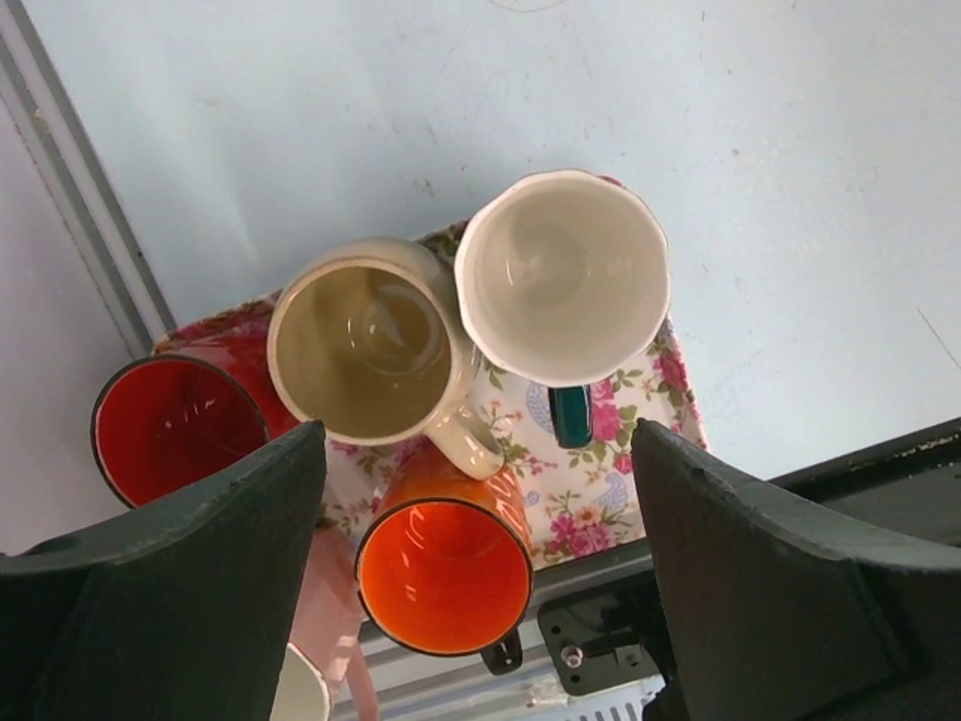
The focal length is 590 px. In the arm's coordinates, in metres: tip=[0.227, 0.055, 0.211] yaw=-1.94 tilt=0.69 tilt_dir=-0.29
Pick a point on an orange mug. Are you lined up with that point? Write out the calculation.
Orange mug: pixel (443, 577)
Spot straight below the gripper: (494, 367)
Gap right in the image ≈ -0.033 m
Gap up in the image ≈ -0.138 m
Image right, in the arm's axes = (cos(yaw), sin(yaw)) = (cos(-1.94), sin(-1.94)) = (-0.361, -0.933)
Image up, in the arm's axes = (-sin(yaw), cos(yaw)) = (0.933, -0.361)
Move = gap right · image right + gap up · image up = -0.033 · (-0.361, -0.933) + (-0.138) · (0.933, -0.361) = (-0.117, 0.081) m
Target = tip + move = (0.227, 0.055) + (-0.117, 0.081) = (0.110, 0.136) m
Length of the move = √((-0.117)² + 0.081²) = 0.142 m
Lined up (within 0.02 m)? 0.142 ≥ 0.02, so no
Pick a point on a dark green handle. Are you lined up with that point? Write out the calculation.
Dark green handle: pixel (571, 418)
Spot straight below the gripper: (494, 367)
Gap right in the image ≈ 0.032 m
Gap up in the image ≈ -0.025 m
Image right, in the arm's axes = (cos(yaw), sin(yaw)) = (cos(-1.94), sin(-1.94)) = (-0.361, -0.933)
Image up, in the arm's axes = (-sin(yaw), cos(yaw)) = (0.933, -0.361)
Move = gap right · image right + gap up · image up = 0.032 · (-0.361, -0.933) + (-0.025) · (0.933, -0.361) = (-0.035, -0.021) m
Target = tip + move = (0.227, 0.055) + (-0.035, -0.021) = (0.192, 0.034) m
Length of the move = √((-0.035)² + (-0.021)²) = 0.041 m
Lined up (within 0.02 m)? 0.041 ≥ 0.02, so no
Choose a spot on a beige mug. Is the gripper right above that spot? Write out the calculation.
Beige mug: pixel (364, 343)
Spot straight below the gripper: (494, 367)
Gap right in the image ≈ -0.080 m
Gap up in the image ≈ -0.006 m (as if seen from straight overhead; perspective puts the point's pixel above the landing spot)
Image right, in the arm's axes = (cos(yaw), sin(yaw)) = (cos(-1.94), sin(-1.94)) = (-0.361, -0.933)
Image up, in the arm's axes = (-sin(yaw), cos(yaw)) = (0.933, -0.361)
Move = gap right · image right + gap up · image up = -0.080 · (-0.361, -0.933) + (-0.006) · (0.933, -0.361) = (0.023, 0.077) m
Target = tip + move = (0.227, 0.055) + (0.023, 0.077) = (0.250, 0.132) m
Length of the move = √(0.023² + 0.077²) = 0.080 m
Lined up (within 0.02 m)? 0.080 ≥ 0.02, so no
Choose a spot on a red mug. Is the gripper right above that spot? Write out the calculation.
Red mug: pixel (173, 428)
Spot straight below the gripper: (494, 367)
Gap right in the image ≈ -0.179 m
Gap up in the image ≈ -0.049 m
Image right, in the arm's axes = (cos(yaw), sin(yaw)) = (cos(-1.94), sin(-1.94)) = (-0.361, -0.933)
Image up, in the arm's axes = (-sin(yaw), cos(yaw)) = (0.933, -0.361)
Move = gap right · image right + gap up · image up = -0.179 · (-0.361, -0.933) + (-0.049) · (0.933, -0.361) = (0.019, 0.185) m
Target = tip + move = (0.227, 0.055) + (0.019, 0.185) = (0.246, 0.240) m
Length of the move = √(0.019² + 0.185²) = 0.186 m
Lined up (within 0.02 m)? 0.186 ≥ 0.02, so no
